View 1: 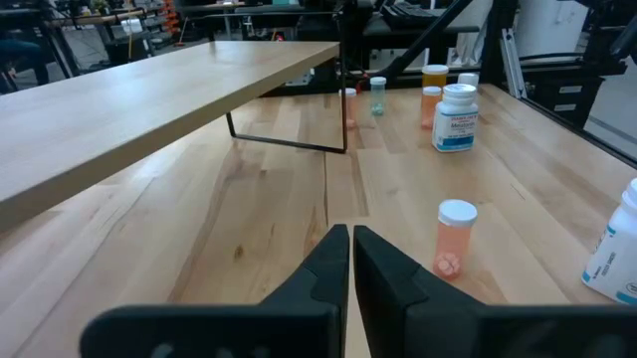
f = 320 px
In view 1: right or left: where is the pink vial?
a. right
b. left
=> a.
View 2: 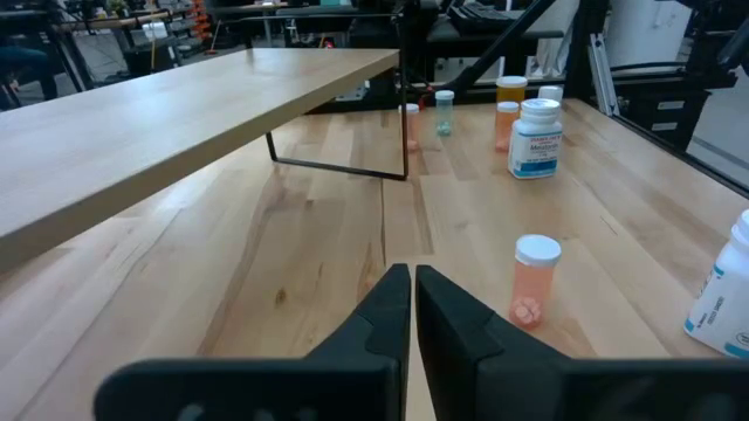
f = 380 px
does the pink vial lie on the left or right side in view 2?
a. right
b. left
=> a.
